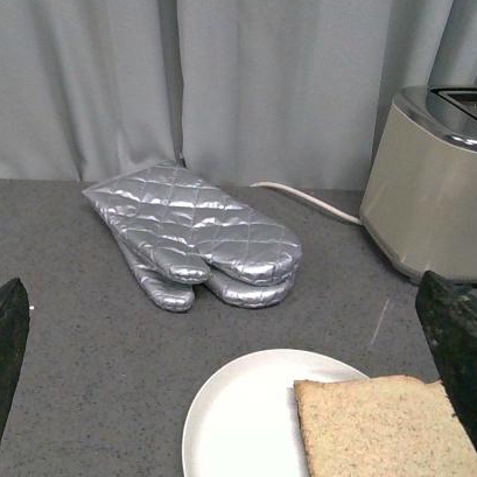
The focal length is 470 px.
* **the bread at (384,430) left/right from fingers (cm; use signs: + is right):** 15.0
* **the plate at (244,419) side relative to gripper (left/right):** right
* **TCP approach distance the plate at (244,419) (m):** 0.159
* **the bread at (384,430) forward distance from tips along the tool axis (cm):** 13.8
